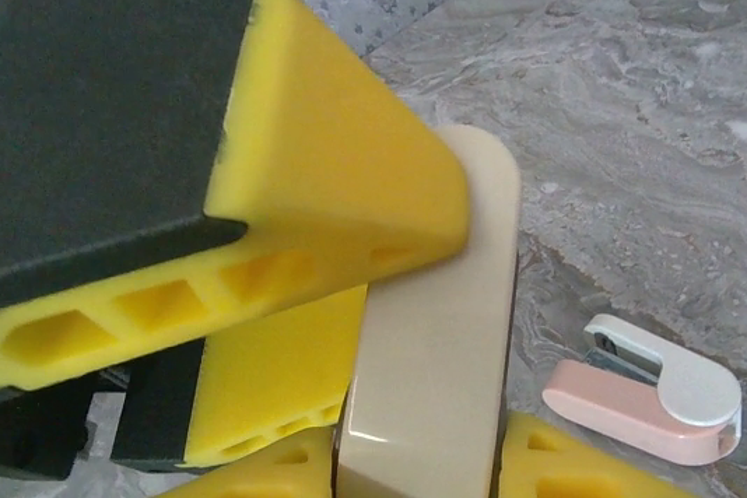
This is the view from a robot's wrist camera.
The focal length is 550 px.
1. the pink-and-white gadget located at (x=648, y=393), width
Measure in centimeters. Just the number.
4.1
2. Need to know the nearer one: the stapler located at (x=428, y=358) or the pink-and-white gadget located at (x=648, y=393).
stapler
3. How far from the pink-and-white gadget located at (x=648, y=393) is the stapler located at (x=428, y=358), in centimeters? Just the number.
14.8
